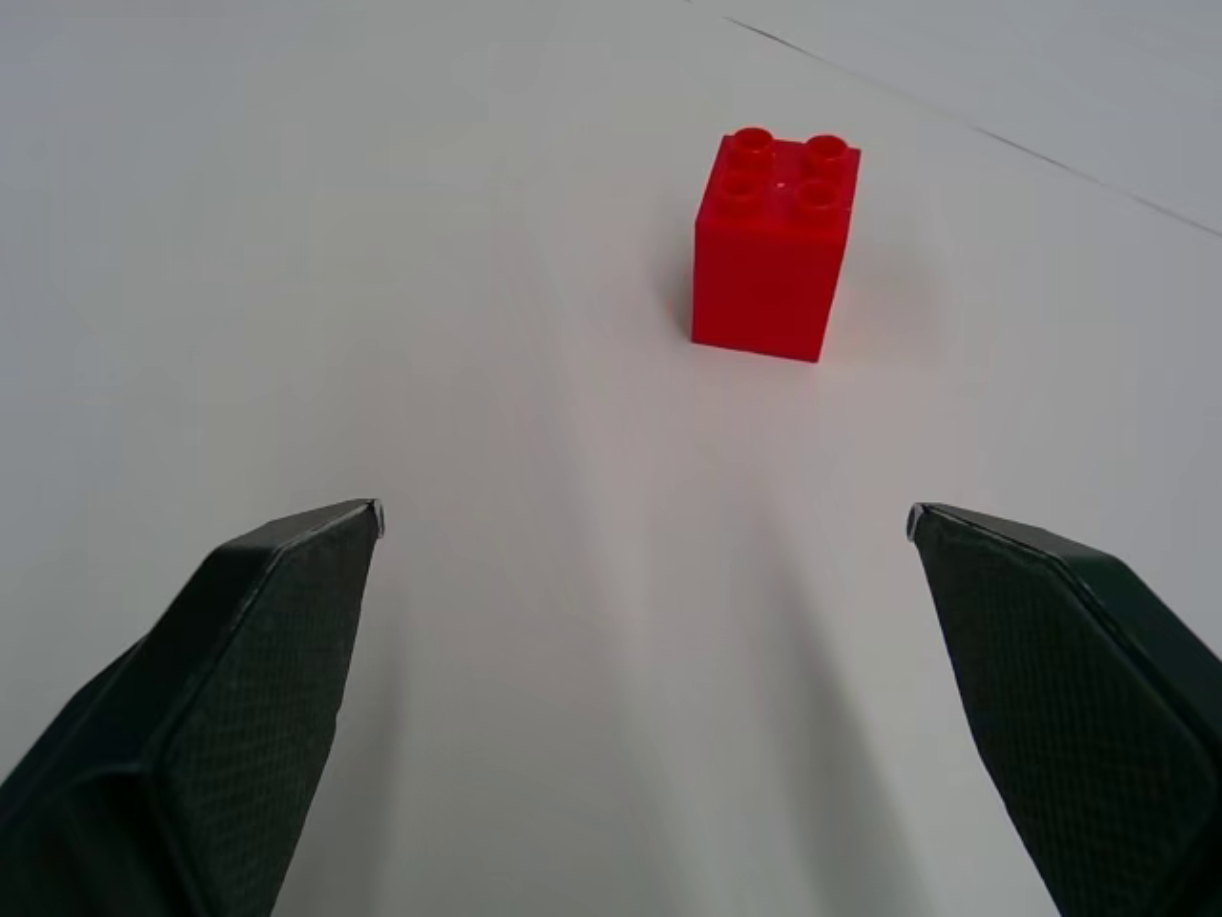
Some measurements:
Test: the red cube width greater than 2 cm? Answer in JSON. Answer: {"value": true}
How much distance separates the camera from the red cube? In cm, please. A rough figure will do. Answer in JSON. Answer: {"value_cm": 15}
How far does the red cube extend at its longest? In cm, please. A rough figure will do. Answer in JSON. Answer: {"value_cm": 5}
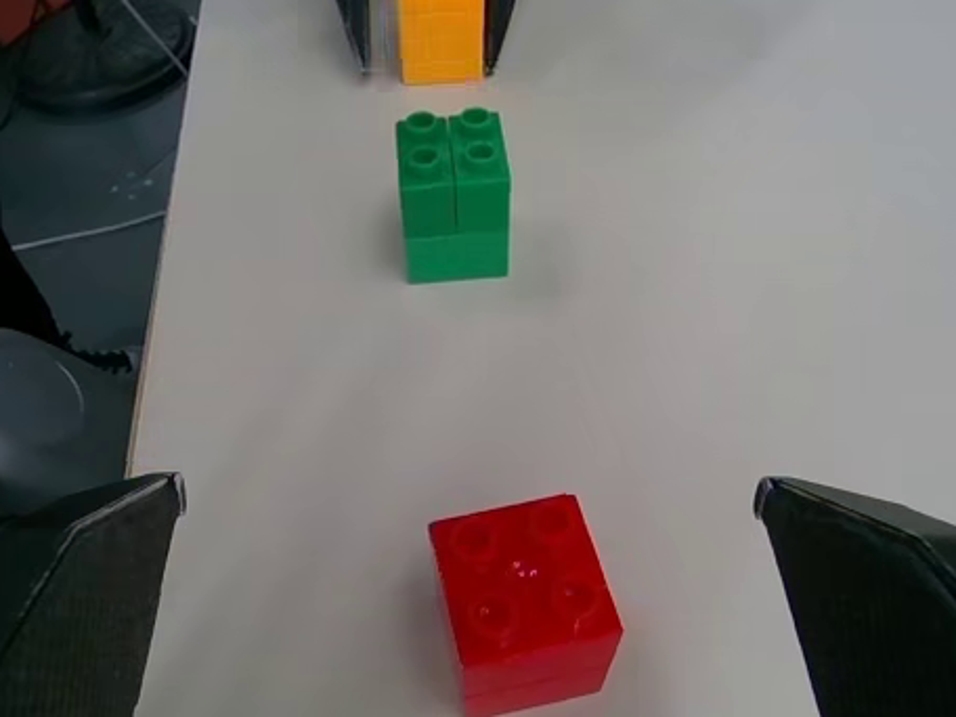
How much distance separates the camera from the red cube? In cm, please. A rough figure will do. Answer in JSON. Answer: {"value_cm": 15}
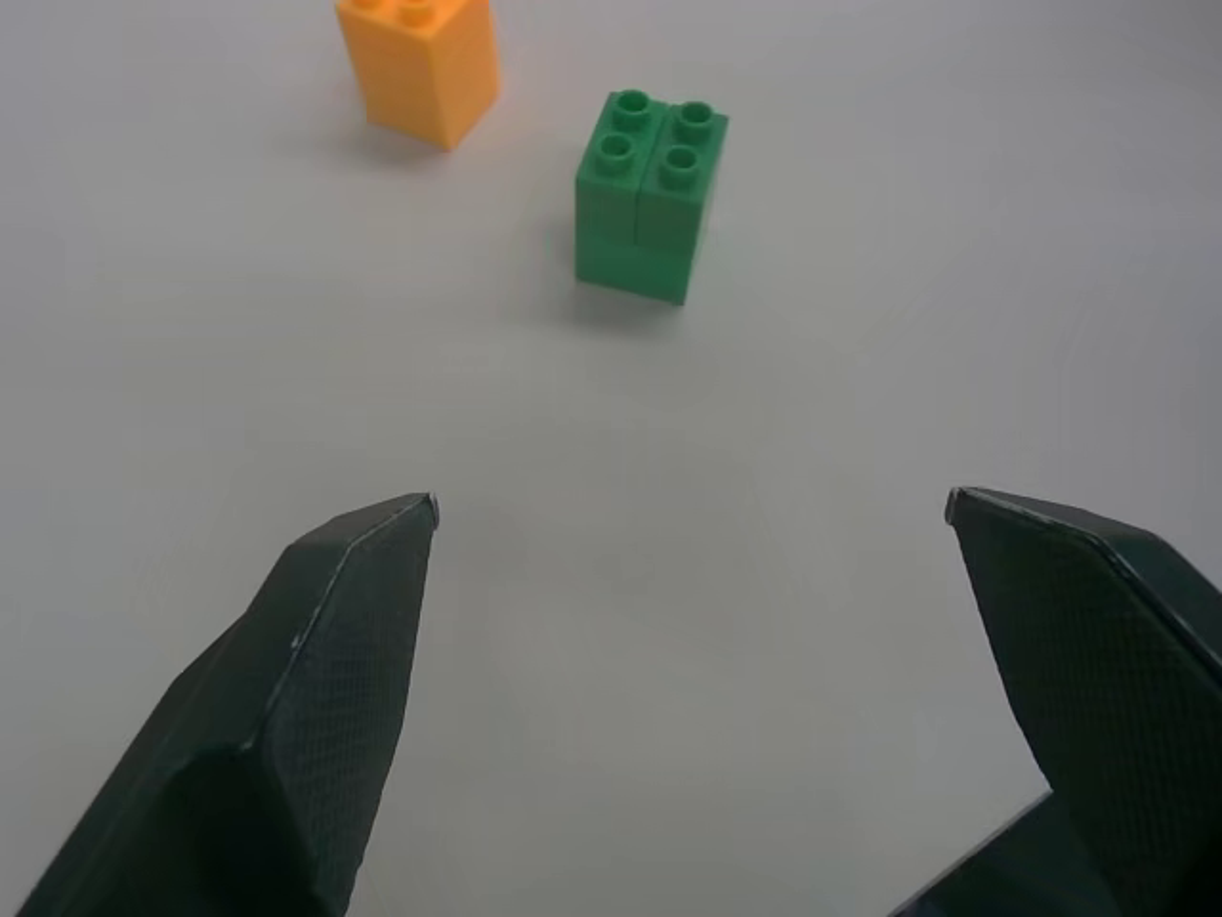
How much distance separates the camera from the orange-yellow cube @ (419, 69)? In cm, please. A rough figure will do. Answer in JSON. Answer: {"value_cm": 20}
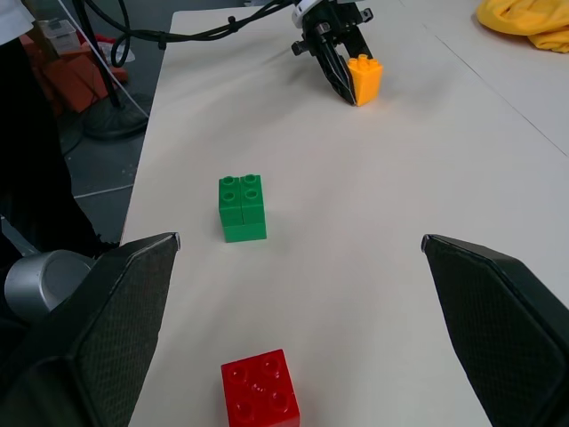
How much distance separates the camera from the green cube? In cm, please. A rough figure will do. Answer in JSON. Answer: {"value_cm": 23}
